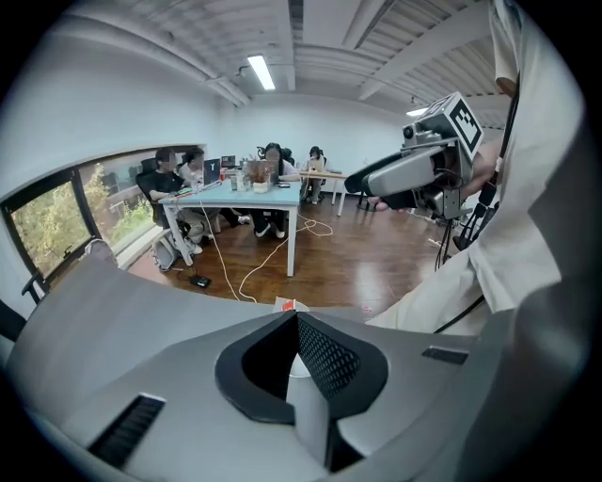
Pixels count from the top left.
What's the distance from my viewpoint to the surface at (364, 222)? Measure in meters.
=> 2.517 m
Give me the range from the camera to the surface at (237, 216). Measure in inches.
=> 81.3 in
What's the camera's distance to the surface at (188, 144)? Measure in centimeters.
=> 200.8 cm
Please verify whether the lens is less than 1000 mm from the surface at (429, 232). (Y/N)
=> N
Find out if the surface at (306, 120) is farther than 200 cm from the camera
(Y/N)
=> Y
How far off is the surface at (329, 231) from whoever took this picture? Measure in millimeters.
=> 2138 mm
